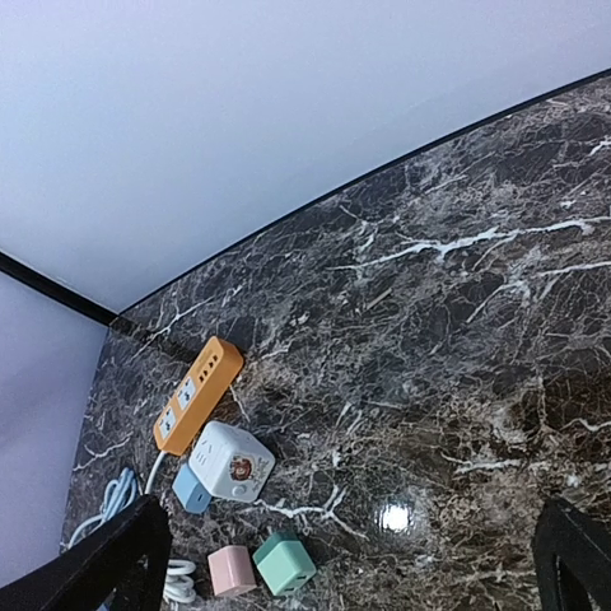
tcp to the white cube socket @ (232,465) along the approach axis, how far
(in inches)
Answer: 8.1 in
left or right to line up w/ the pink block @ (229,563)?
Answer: Left
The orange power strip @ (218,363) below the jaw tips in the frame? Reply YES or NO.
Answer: NO
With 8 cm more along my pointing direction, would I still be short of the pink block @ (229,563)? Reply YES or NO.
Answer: YES
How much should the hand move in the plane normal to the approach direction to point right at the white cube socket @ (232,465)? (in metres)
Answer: 0.108 m left / 0.198 m down
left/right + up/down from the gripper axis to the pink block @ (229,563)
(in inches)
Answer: 4.5 in left / 10.8 in down
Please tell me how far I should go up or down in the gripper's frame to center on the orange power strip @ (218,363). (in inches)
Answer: 7.0 in down
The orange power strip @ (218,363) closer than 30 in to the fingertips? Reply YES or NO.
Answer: YES
